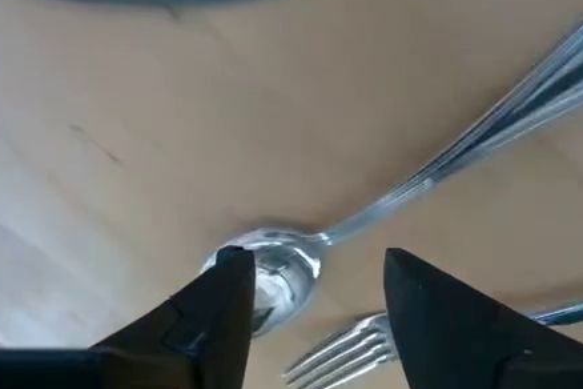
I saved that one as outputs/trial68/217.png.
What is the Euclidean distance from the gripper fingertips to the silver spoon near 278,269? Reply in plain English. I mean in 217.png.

Around 6.2 cm, I'd say.

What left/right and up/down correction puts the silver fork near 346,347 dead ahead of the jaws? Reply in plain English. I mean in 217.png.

1.7 cm right and 7.1 cm down to line up with the silver fork near 346,347.

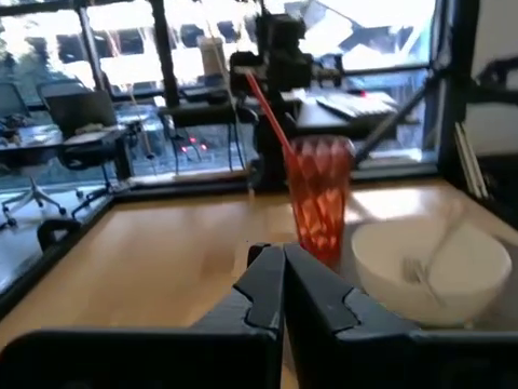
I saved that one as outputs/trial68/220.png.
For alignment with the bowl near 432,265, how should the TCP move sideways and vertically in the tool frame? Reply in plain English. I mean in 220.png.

I'd say 20.8 cm right and 16.6 cm down.

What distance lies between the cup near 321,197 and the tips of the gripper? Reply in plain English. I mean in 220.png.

Looks like 34.7 cm.

